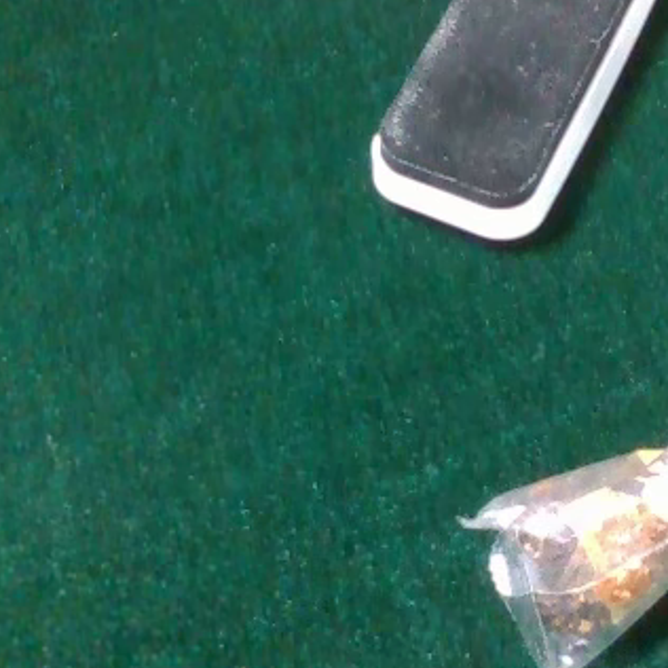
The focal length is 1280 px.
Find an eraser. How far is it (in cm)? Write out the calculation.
Position in the image: (495, 110)
Endpoints: (440, 20), (602, 106)
Span in pixels = sqrt((602 - 440)**2 + (106 - 20)**2) = 183 px
Actual span ~ 6.1 cm
Depth = focal length * actual span / span in pixels = 1280 * 6.1 / 183 = 42.7 cm
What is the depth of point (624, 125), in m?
0.436
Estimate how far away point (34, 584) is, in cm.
36.9
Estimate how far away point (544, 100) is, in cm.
40.9
